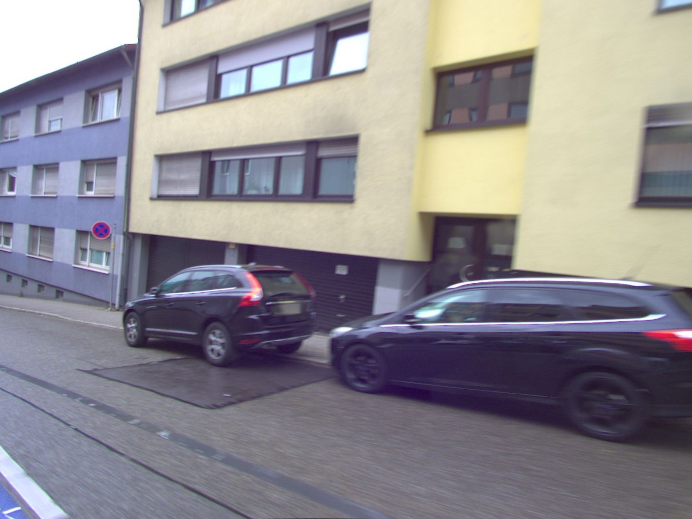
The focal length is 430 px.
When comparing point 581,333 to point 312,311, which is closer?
point 581,333

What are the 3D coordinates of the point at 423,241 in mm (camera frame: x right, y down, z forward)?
(1608, -364, 9216)

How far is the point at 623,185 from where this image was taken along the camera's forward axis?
667cm

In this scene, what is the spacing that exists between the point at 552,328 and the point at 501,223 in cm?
488

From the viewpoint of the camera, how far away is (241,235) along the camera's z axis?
11.3 m

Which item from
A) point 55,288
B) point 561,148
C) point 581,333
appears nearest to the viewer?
point 581,333

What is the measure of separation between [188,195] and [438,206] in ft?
26.6

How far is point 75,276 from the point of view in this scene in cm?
1692

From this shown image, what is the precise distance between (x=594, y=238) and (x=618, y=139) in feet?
4.80

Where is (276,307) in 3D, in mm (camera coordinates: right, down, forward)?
(-1129, 749, 6861)

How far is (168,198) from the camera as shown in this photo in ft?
43.5

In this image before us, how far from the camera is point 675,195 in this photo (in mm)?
6534

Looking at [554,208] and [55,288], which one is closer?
[554,208]

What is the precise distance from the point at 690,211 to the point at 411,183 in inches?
167

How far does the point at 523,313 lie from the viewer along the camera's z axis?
4.57 metres

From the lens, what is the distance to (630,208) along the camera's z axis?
6615 mm

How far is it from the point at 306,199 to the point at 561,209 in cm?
534

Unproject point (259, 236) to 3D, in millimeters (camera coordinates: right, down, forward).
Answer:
(-2231, -581, 10937)

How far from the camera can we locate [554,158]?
7.19 meters

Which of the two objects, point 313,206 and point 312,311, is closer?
point 312,311

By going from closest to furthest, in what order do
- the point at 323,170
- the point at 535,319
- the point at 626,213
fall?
1. the point at 535,319
2. the point at 626,213
3. the point at 323,170

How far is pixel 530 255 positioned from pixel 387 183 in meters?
3.05

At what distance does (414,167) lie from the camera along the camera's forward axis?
860 centimetres
